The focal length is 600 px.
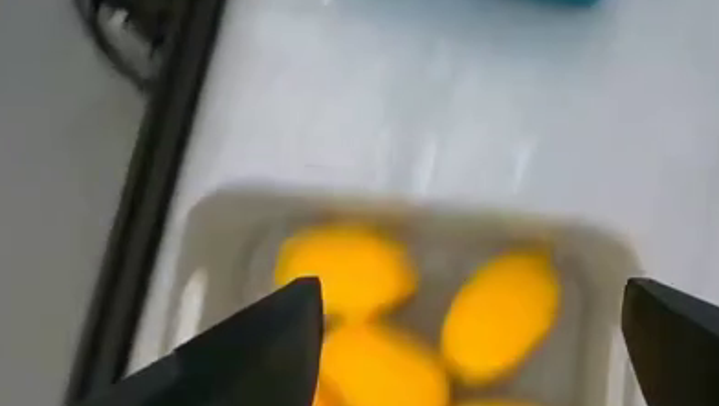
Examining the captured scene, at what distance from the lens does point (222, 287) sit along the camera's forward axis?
0.30 m

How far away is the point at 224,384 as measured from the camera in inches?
2.68

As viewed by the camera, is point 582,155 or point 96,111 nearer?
point 582,155

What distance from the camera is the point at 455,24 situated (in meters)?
0.34

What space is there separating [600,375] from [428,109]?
0.560 ft

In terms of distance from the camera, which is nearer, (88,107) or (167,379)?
(167,379)

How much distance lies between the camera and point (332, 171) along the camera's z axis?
1.111 feet

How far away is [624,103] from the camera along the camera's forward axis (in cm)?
32.1

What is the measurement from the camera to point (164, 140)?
0.34 metres

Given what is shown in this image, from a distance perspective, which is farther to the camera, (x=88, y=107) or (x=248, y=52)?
(x=88, y=107)

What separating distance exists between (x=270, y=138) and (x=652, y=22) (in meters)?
0.23

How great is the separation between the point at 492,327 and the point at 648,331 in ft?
0.57

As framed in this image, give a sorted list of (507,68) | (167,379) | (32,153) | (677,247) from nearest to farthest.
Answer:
(167,379)
(677,247)
(507,68)
(32,153)

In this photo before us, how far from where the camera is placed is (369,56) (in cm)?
34.7

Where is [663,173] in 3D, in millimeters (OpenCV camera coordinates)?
(168, -16, 312)

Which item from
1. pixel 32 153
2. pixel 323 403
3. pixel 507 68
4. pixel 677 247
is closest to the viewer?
pixel 323 403

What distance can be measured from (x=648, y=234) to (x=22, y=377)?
111.3cm

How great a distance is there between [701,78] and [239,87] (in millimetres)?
265

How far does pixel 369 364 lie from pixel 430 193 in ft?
0.34

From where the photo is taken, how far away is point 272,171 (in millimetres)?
343

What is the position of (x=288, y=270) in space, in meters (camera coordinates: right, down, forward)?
(-0.033, 0.032, 0.289)

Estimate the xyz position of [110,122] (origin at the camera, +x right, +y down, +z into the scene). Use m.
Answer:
(-0.445, -0.146, 1.131)

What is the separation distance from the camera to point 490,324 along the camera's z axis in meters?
0.27
